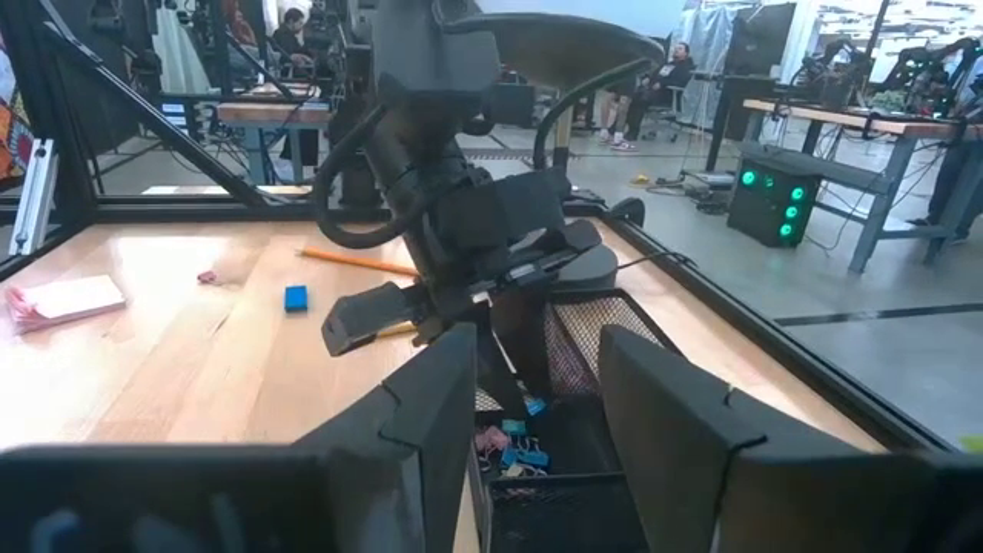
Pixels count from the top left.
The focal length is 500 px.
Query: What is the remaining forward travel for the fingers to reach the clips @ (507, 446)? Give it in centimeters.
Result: approximately 16.4 cm
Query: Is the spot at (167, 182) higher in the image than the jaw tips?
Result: yes
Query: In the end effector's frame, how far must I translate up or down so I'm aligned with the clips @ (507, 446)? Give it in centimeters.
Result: down by 15.9 cm
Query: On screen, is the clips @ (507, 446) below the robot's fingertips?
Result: yes
